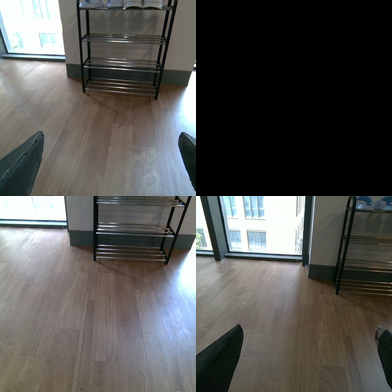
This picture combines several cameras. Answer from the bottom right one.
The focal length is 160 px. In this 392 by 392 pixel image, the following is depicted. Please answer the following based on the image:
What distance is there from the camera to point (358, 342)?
2.315 feet

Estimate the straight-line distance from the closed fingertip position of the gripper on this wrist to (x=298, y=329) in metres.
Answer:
0.684

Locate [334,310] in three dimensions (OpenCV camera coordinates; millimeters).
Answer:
(226, 89, 900)

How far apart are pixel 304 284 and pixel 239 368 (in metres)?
0.703

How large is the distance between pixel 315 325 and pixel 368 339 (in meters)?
0.243

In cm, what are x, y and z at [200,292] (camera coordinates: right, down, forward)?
(-60.7, -1.2, 104.6)

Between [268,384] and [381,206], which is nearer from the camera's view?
[268,384]

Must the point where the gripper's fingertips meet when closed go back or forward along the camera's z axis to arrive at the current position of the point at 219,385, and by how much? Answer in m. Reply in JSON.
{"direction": "back", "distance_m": 0.027}

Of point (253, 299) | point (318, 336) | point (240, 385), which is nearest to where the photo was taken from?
point (240, 385)

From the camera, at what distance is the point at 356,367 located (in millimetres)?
608

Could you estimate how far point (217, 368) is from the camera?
0.237 ft

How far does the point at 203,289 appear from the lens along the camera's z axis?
3.513 ft

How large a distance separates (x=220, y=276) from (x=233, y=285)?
0.200 metres

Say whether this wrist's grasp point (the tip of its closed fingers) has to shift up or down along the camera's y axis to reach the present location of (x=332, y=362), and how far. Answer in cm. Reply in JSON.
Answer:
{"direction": "down", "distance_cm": 24.3}

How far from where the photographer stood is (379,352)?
94 mm

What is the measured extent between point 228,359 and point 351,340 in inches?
28.19

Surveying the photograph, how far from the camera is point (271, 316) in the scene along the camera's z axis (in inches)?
33.29

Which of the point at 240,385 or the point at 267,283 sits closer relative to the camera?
the point at 240,385

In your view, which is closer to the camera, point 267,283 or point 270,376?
point 270,376

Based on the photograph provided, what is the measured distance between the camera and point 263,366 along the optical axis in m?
0.615

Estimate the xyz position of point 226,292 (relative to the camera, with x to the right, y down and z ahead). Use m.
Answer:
(-0.440, -0.012, 1.049)

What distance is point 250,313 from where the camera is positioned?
86.4 cm

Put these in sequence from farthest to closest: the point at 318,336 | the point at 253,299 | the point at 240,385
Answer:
the point at 253,299 → the point at 318,336 → the point at 240,385

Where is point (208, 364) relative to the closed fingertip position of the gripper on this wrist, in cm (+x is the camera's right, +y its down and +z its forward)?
(-4.4, 0.7, -3.5)

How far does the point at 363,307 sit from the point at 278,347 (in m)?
0.545

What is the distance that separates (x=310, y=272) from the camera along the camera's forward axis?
1207 mm

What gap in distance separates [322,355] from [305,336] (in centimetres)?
11.8
